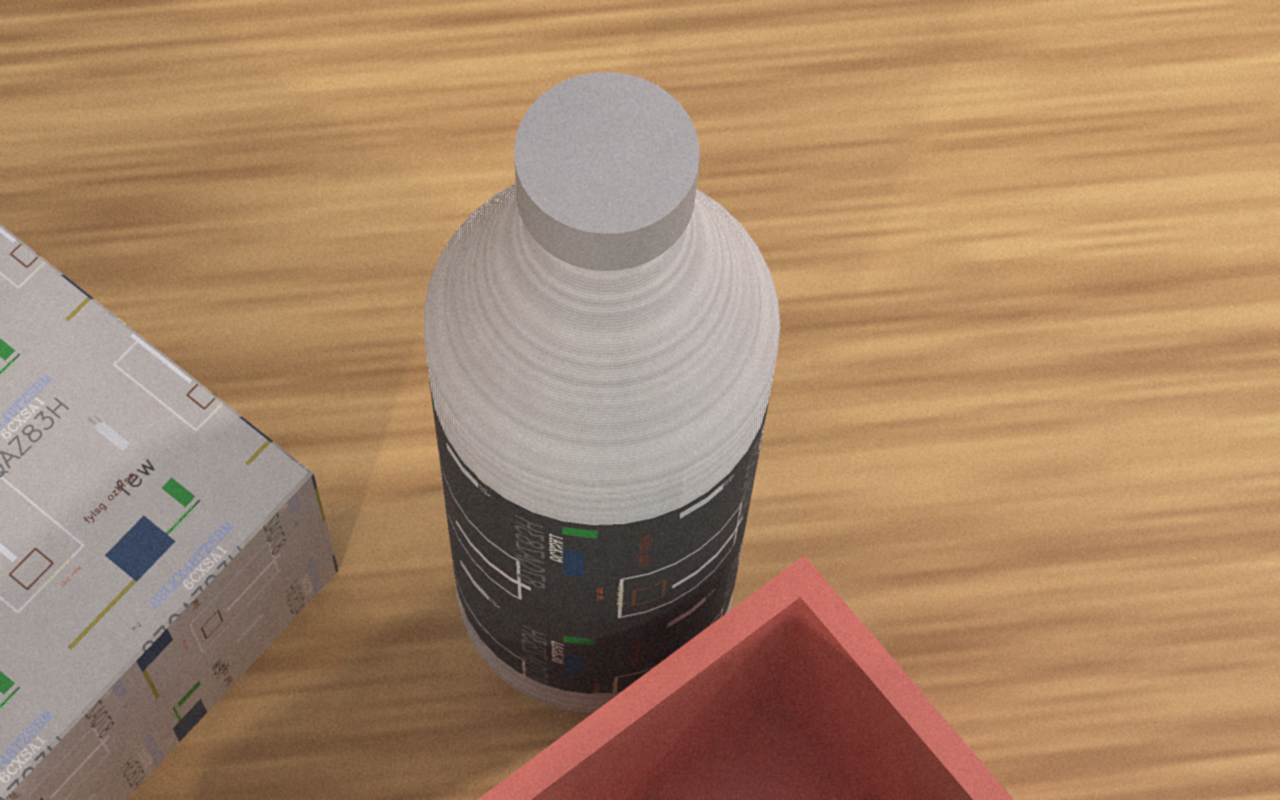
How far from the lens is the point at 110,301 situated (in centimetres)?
60.1

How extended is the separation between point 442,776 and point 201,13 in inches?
8.57

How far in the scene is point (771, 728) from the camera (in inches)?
21.95

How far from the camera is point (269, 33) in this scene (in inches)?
24.97

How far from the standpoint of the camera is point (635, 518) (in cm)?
44.9

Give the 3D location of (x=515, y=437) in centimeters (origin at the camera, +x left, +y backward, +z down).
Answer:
(2.2, -42.9, 0.7)

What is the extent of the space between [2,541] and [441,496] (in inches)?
4.49

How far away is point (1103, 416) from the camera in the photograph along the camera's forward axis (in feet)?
1.954

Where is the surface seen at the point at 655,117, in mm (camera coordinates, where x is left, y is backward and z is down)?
(-3, -392, -46)

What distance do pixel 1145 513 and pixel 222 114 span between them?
255mm

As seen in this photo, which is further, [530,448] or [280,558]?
[280,558]

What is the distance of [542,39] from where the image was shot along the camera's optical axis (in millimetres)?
636

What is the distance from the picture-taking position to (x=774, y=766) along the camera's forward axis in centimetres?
55.4

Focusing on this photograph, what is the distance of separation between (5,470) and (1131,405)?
0.888 feet

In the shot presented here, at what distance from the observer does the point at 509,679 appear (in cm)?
56.0

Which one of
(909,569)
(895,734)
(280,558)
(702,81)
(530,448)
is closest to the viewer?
(530,448)

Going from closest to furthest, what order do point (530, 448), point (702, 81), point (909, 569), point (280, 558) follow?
point (530, 448), point (280, 558), point (909, 569), point (702, 81)

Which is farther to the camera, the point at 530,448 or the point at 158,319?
the point at 158,319

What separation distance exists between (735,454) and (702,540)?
34 mm

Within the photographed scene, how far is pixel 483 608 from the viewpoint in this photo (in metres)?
0.527

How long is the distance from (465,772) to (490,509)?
0.369 feet

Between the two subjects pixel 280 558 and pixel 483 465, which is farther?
pixel 280 558

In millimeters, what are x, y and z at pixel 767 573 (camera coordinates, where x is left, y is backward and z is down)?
(-31, -576, 42)
